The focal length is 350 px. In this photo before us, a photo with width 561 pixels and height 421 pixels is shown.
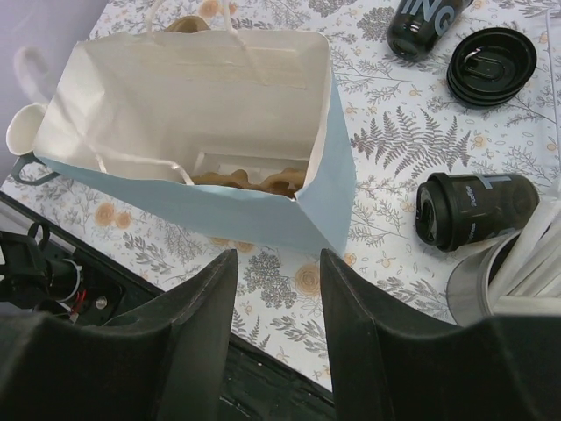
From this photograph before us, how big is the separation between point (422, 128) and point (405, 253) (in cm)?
16.8

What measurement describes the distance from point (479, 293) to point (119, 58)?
366 millimetres

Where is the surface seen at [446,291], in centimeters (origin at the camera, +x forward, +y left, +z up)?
(40.1, -19.4, -9.0)

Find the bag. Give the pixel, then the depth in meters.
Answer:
[193, 114], 0.393 meters

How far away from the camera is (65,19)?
26.42 inches

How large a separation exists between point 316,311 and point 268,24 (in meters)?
0.461

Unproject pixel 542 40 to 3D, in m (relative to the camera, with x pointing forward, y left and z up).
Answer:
(0.439, -0.336, 0.223)

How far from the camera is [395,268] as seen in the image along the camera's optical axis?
1.387 ft

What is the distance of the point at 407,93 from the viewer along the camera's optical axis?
1.548 ft

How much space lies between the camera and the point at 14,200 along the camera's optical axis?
635mm

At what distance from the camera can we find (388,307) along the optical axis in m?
0.085

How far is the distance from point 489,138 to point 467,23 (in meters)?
0.175

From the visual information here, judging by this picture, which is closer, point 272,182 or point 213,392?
point 213,392

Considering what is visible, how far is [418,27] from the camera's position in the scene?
1.401ft

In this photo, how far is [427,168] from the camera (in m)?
0.441

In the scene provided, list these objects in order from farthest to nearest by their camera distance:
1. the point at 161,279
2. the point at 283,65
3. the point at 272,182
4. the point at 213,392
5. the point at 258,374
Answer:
the point at 161,279 > the point at 258,374 > the point at 272,182 > the point at 283,65 > the point at 213,392

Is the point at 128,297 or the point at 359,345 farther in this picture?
the point at 128,297

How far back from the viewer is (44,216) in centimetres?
60.2
